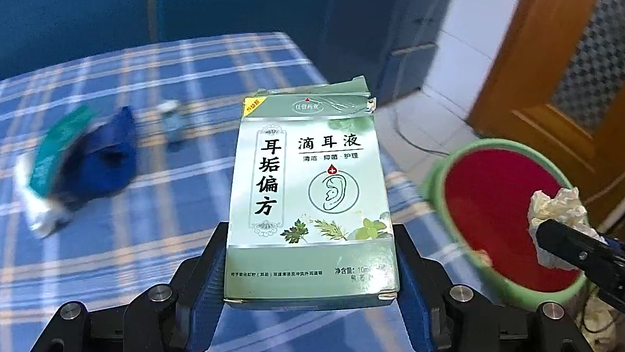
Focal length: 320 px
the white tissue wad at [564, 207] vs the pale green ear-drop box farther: the white tissue wad
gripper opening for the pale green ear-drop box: 5.5 cm
